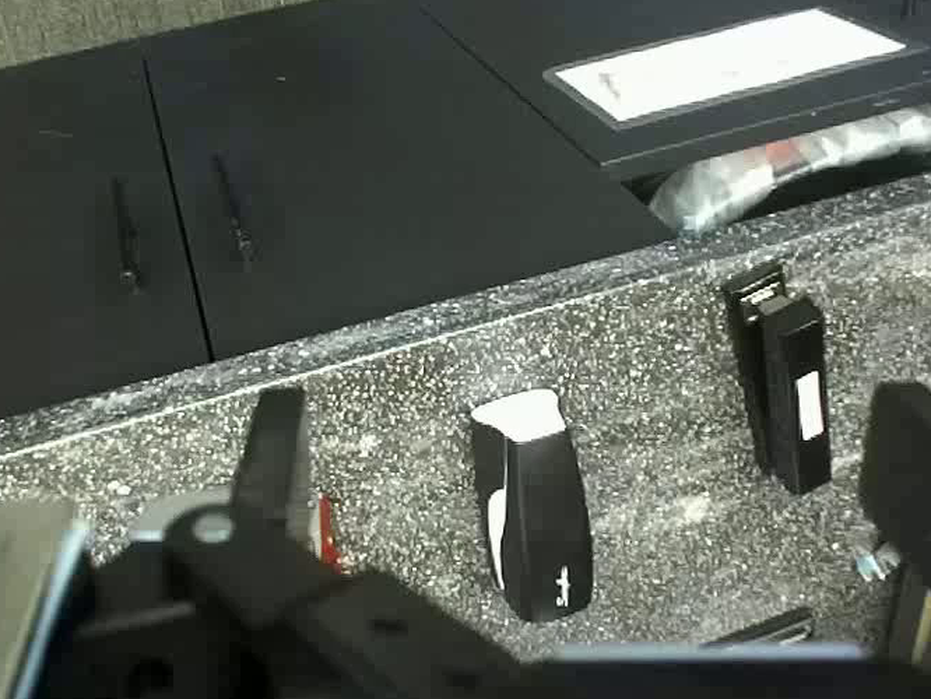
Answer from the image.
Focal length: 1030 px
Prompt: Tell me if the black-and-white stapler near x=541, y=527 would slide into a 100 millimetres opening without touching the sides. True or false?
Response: true

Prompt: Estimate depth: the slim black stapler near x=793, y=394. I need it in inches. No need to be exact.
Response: About 23 inches.

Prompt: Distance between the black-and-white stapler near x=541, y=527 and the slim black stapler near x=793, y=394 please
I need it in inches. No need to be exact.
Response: Best guess: 6 inches.

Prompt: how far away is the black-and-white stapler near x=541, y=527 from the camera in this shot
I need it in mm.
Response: It's roughly 579 millimetres from the lens.

